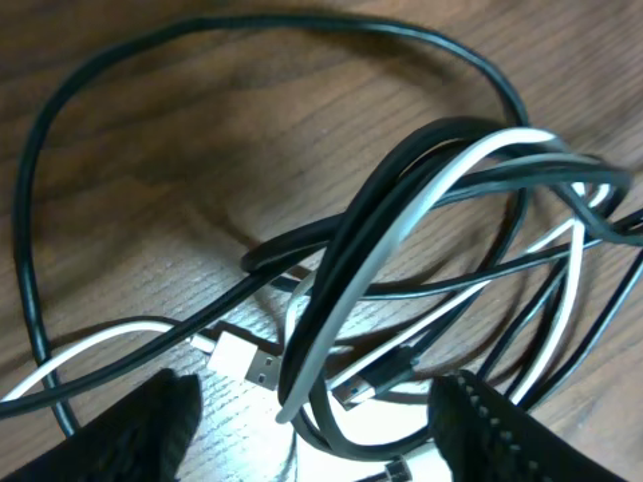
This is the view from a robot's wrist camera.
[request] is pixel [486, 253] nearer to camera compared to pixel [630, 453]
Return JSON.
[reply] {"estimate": true}
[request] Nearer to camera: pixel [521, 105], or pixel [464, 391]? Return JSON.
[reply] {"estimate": "pixel [464, 391]"}
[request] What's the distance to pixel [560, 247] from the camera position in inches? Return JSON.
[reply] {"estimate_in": 7.2}
